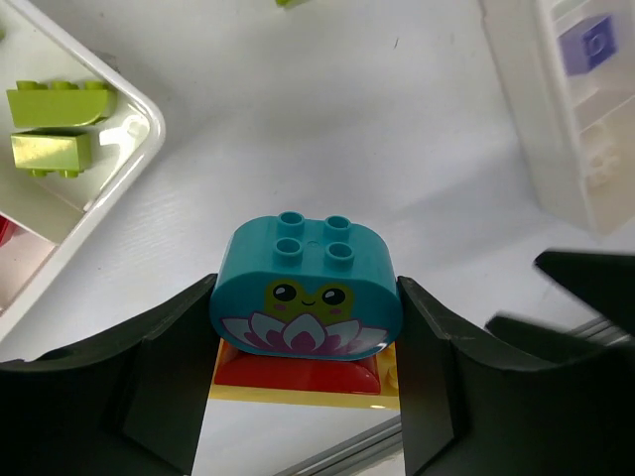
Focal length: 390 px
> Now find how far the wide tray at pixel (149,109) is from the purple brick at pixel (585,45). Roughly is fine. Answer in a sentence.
The straight-line distance between the purple brick at pixel (585,45) and the wide tray at pixel (149,109) is 13 inches.
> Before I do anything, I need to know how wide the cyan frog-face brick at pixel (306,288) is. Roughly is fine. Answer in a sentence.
Width-wise, the cyan frog-face brick at pixel (306,288) comes in at 2 inches.
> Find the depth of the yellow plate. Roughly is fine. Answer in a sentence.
In camera coordinates, the yellow plate has a depth of 6 inches.
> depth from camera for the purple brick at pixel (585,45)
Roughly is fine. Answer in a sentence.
The purple brick at pixel (585,45) appears at a camera distance of 12 inches.
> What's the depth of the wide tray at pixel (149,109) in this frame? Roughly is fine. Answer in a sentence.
Measured from the camera, the wide tray at pixel (149,109) is 7 inches away.
